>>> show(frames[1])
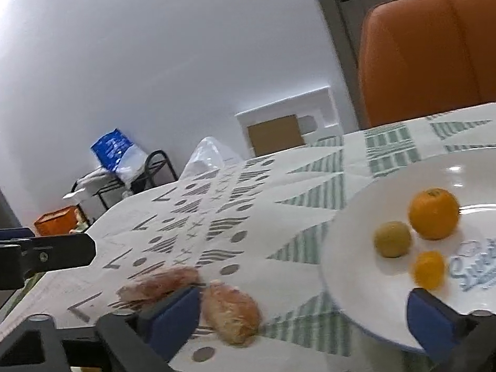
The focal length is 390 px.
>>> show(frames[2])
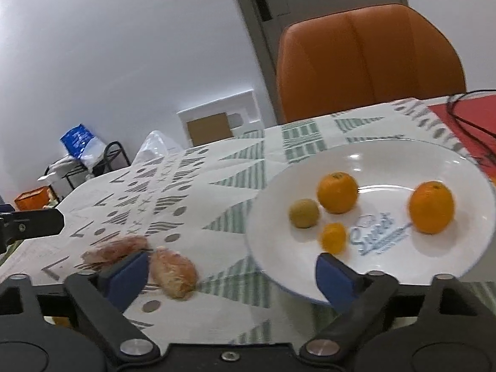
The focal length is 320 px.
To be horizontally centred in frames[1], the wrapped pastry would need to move right.
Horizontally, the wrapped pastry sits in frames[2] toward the left.
